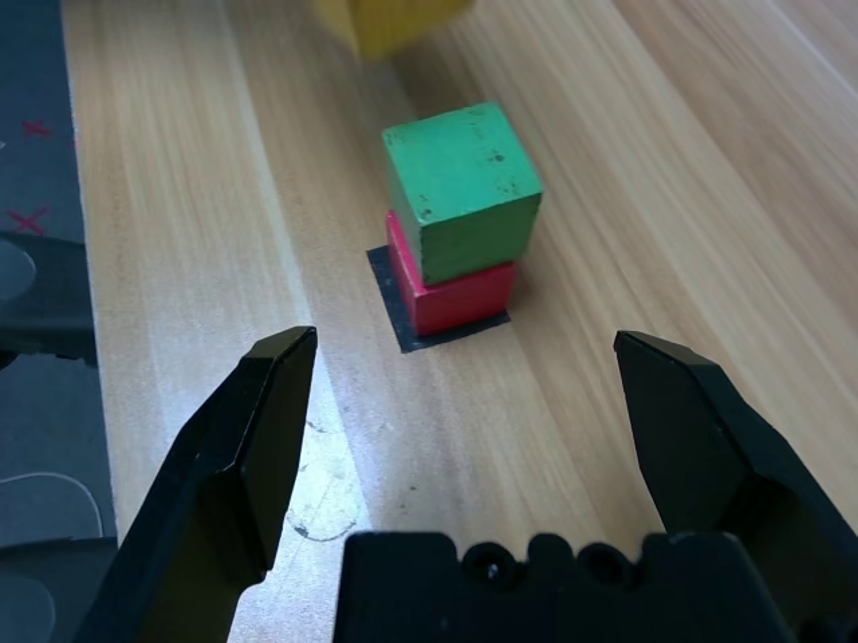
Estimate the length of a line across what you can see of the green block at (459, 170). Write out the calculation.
Actual size: about 5.4 cm
Edges: (442, 115), (489, 266)
Apparent size = sqrt((489 - 442)^2 + (266 - 115)^2) = 158 px
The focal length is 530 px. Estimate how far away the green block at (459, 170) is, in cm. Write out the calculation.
Distance = focal length * actual size / apparent size = 530 * 5.4 / 158 = 18.1 cm
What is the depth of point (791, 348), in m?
0.218
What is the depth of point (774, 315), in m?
0.225
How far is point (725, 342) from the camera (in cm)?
22.1
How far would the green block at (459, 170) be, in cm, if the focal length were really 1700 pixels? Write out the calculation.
Distance = focal length * actual size / apparent size = 1700 * 5.4 / 158 = 58.1 cm
